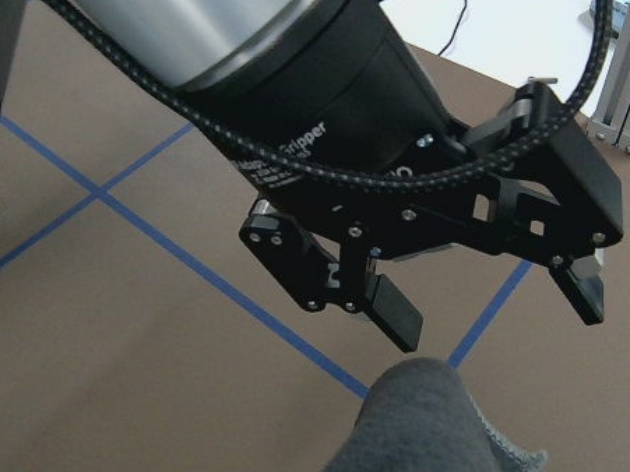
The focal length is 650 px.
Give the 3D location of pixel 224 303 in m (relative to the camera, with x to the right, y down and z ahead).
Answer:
(-0.081, 0.061, 0.591)

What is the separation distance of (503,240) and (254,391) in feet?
1.11

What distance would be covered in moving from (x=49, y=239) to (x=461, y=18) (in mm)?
695

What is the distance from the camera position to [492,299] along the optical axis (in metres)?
0.56

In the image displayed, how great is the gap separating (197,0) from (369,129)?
0.07 m

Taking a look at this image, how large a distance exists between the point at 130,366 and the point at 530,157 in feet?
1.43

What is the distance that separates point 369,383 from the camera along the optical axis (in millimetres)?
529

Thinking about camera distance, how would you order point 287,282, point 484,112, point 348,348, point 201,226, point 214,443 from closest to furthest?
point 287,282, point 214,443, point 348,348, point 201,226, point 484,112

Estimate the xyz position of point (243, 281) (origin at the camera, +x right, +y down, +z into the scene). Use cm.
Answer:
(-6.5, 4.2, 60.4)

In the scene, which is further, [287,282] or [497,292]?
[497,292]

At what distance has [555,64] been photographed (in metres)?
0.91

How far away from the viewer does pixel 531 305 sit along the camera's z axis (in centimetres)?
55.8

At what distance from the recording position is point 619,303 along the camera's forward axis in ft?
1.80

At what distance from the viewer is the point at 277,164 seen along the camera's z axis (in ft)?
0.65

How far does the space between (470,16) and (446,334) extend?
0.64 metres

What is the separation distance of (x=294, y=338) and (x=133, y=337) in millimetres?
141

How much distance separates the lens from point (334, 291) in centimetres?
30.1

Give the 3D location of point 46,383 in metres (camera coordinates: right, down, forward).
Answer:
(-0.223, 0.122, 0.560)

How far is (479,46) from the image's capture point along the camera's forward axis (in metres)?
0.95

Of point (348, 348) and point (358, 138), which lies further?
point (348, 348)

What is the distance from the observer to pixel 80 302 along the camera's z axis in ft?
1.99

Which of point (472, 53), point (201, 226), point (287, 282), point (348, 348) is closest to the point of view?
point (287, 282)

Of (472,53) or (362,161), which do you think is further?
(472,53)
